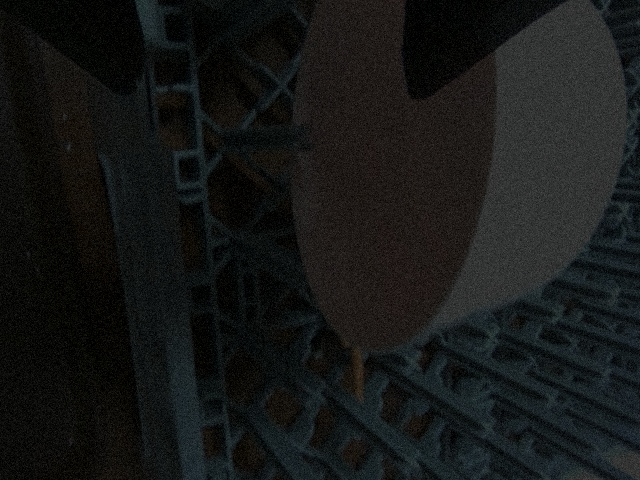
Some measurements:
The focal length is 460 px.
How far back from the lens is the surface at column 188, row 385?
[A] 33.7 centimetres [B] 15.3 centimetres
B
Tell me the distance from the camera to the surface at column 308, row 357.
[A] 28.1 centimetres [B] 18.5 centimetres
A
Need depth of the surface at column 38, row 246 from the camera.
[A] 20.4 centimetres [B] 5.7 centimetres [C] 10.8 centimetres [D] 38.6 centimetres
A
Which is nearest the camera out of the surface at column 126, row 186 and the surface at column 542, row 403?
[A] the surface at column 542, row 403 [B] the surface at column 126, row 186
B
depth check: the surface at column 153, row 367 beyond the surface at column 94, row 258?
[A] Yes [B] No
B
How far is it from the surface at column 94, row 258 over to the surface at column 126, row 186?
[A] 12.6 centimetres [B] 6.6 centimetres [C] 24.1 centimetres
B
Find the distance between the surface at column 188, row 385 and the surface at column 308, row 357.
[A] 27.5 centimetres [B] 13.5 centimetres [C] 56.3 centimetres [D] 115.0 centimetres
B
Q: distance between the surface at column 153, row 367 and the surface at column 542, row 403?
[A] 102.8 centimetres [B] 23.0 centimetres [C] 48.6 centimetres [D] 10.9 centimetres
B
